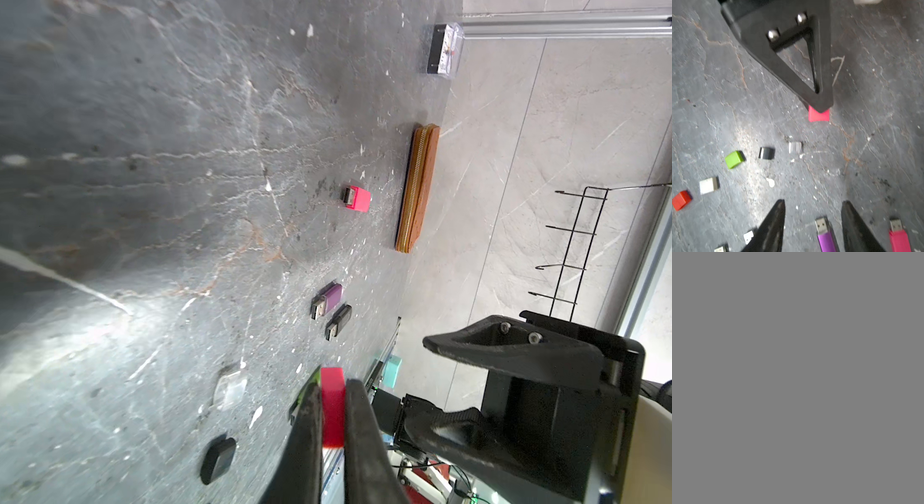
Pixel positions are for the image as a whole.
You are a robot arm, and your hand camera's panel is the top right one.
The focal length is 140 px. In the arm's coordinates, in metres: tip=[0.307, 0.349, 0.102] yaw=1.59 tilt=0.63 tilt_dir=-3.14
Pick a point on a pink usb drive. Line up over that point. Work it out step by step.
Pink usb drive: at (900, 238)
Where the gripper would land: (815, 180)
Offset right in the picture ~ 0.104 m
Offset up in the picture ~ -0.062 m
Picture right, in the arm's axes = (cos(yaw), sin(yaw)) = (cos(1.59), sin(1.59)) = (-0.019, 1.000)
Picture up, in the arm's axes = (-sin(yaw), cos(yaw)) = (-1.000, -0.019)
Move = offset right * picture right + offset up * picture up = 0.104 * (-0.019, 1.000) + (-0.062) * (-1.000, -0.019) = (0.060, 0.105) m
Target = tip + move = (0.307, 0.349) + (0.060, 0.105) = (0.367, 0.454) m
Length of the move = sqrt(0.060**2 + 0.105**2) = 0.121 m
Lined up before moving (within 0.02 m)? 0.121 >= 0.02, so no
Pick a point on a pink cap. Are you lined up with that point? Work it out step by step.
Pink cap: at (818, 115)
Where the gripper would land: (815, 180)
Offset right in the picture ~ 0.002 m
Offset up in the picture ~ 0.064 m
Picture right, in the arm's axes = (cos(yaw), sin(yaw)) = (cos(1.59), sin(1.59)) = (-0.019, 1.000)
Picture up, in the arm's axes = (-sin(yaw), cos(yaw)) = (-1.000, -0.019)
Move = offset right * picture right + offset up * picture up = 0.002 * (-0.019, 1.000) + 0.064 * (-1.000, -0.019) = (-0.064, 0.001) m
Target = tip + move = (0.307, 0.349) + (-0.064, 0.001) = (0.243, 0.350) m
Length of the move = sqrt((-0.064)**2 + 0.001**2) = 0.064 m
Lined up (within 0.02 m)? 0.064 >= 0.02, so no
